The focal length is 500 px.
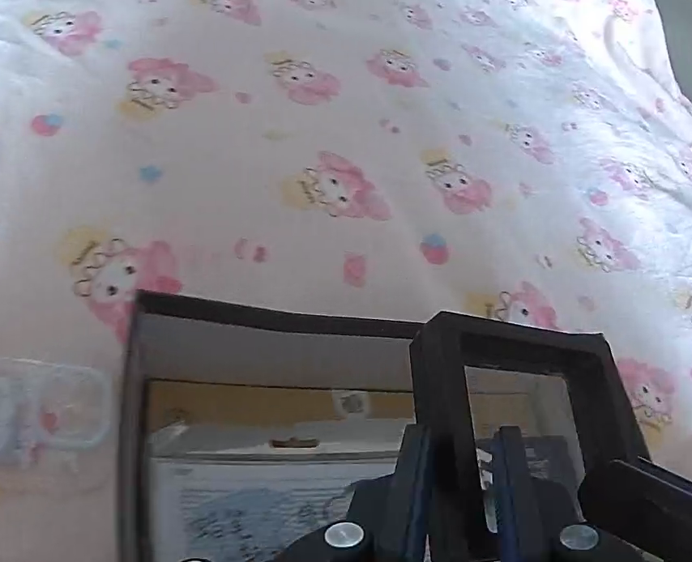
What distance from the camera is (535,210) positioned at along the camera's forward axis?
1.788 feet

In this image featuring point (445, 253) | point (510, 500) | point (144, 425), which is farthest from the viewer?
point (445, 253)

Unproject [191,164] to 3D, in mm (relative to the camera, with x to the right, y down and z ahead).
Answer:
(-131, -96, 394)

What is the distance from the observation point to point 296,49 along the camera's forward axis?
0.552 m

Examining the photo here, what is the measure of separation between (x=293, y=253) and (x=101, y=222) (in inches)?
5.98

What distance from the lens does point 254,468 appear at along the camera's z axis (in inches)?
9.99

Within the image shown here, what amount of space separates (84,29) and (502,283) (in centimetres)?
51.4

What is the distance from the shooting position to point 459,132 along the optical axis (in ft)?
1.934

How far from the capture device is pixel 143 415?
268mm

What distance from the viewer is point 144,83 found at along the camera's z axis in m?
0.421

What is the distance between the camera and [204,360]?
27.1cm

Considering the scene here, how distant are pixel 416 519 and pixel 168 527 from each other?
193 millimetres

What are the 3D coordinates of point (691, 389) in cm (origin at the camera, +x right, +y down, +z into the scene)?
(35.4, 11.2, 41.7)

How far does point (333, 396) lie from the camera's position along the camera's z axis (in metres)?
0.316

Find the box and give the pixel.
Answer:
[133, 435]

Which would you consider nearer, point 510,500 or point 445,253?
point 510,500

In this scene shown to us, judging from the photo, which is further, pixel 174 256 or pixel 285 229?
pixel 285 229

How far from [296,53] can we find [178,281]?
34.3 cm
